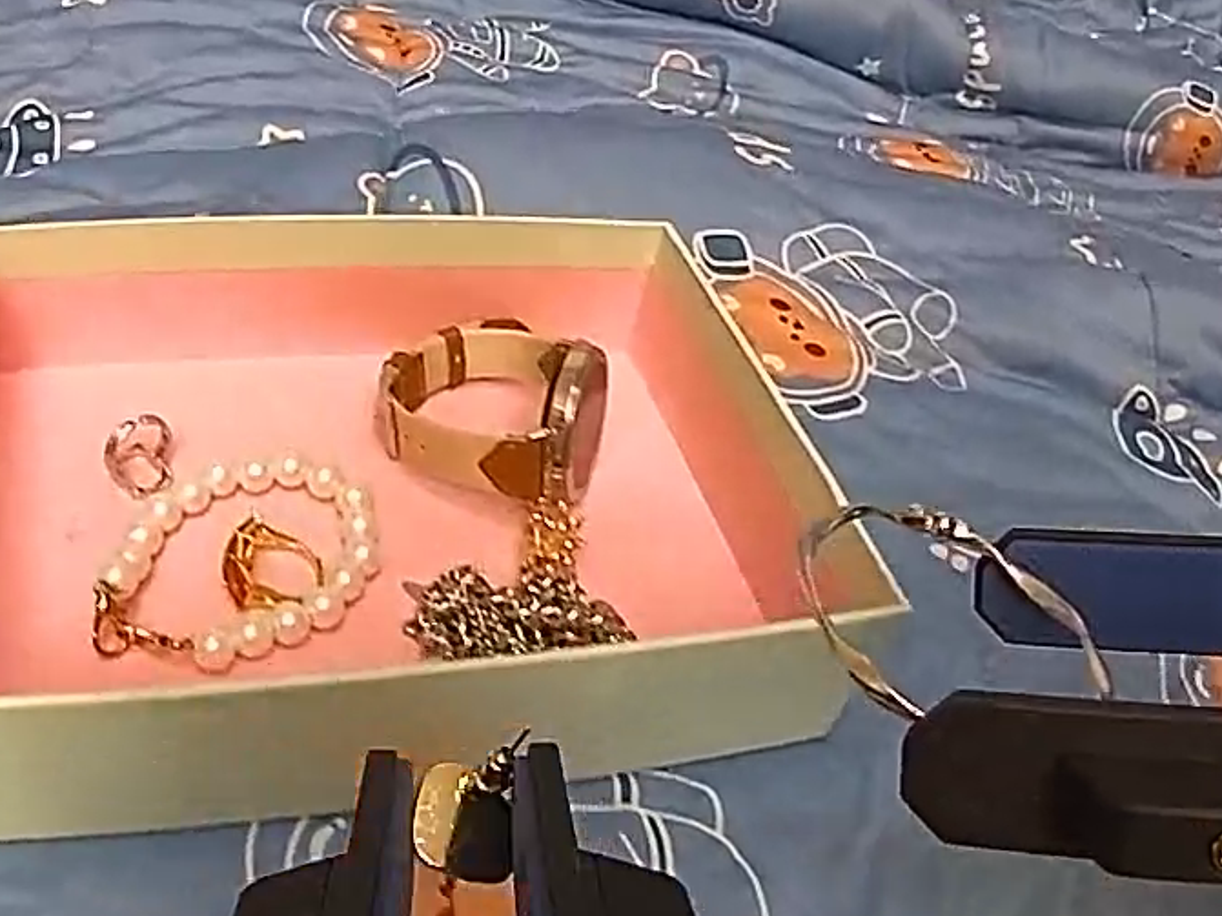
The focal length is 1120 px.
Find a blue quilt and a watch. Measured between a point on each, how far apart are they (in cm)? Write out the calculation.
Blue quilt: pixel (1073, 24), depth ≈ 54.6 cm
Watch: pixel (538, 468), depth ≈ 27.5 cm
Difference in the image plane ≈ 43.2 cm
Depth difference = 54.6 − 27.5 = 27.1 cm
Total distance = √(difference in the image plane² + depth difference²) = √(43.2² + 27.1²) = 51.0 cm
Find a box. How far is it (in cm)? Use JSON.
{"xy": [234, 328], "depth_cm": 30.6}
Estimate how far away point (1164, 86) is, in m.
0.498
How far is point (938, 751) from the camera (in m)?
0.112
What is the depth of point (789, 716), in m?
0.239
